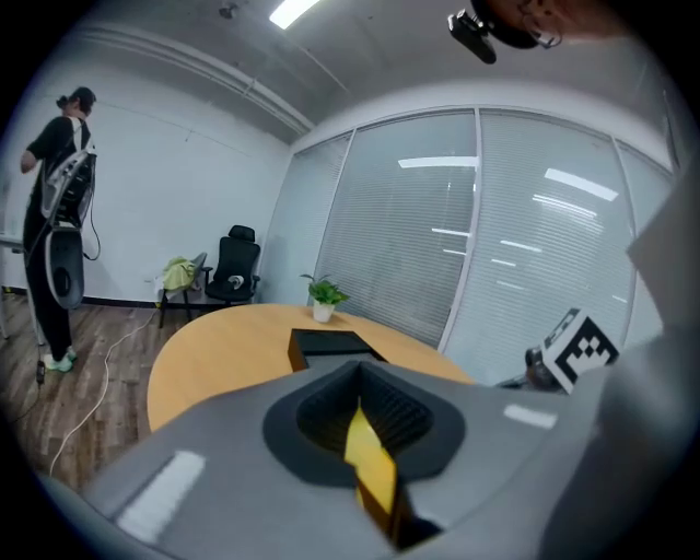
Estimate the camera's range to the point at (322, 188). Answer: 1.492 meters
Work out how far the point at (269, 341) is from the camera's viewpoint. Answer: 0.475 meters
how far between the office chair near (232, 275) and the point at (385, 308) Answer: 1.922 meters
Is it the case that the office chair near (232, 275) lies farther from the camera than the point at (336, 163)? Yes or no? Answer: yes
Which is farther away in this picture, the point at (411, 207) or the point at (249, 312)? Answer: the point at (411, 207)
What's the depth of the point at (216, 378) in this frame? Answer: 0.259 meters
